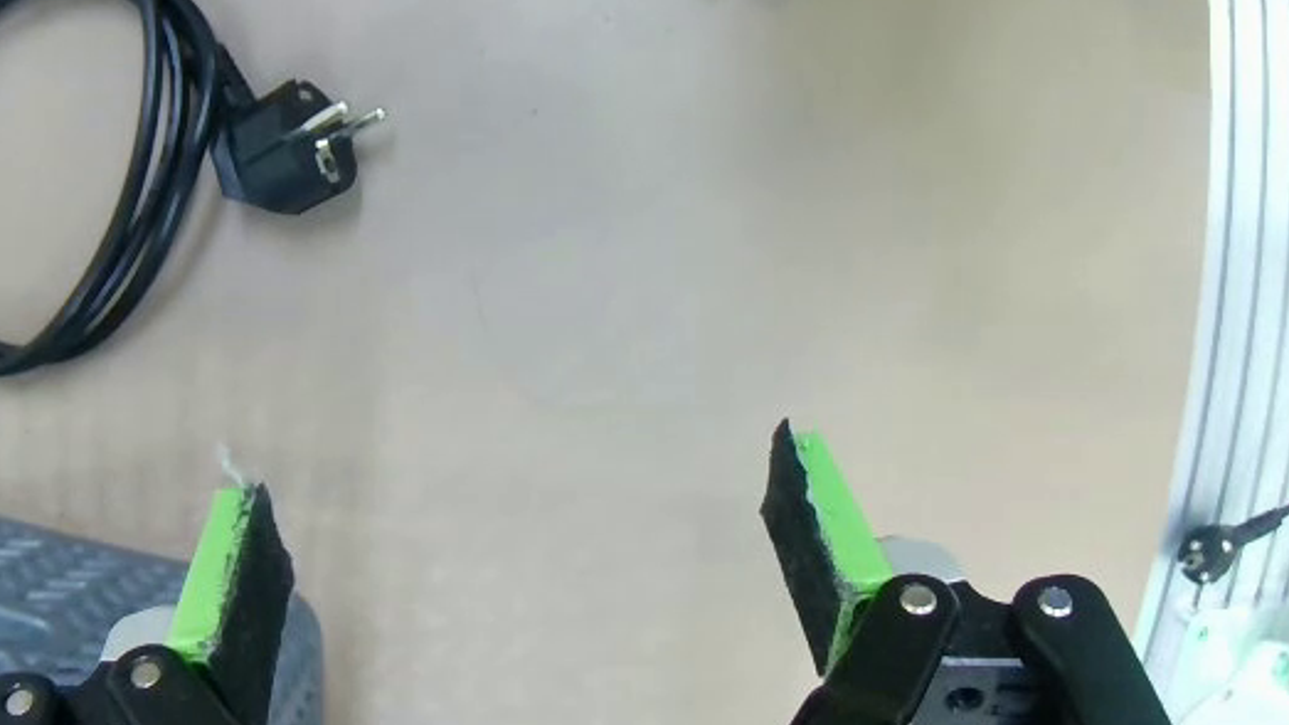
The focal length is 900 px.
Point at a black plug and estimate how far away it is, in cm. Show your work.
Location: (282, 149)
Opposite edges: (269, 209), (315, 87)
Apparent size = √((315 - 269)² + (209 - 87)²) = 130 px
True size ≈ 4.0 cm
Distance = focal length × true size / apparent size = 900 × 4.0 / 130 = 27.7 cm
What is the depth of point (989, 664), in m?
0.086
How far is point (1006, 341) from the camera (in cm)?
27.4
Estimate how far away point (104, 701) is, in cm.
8.6
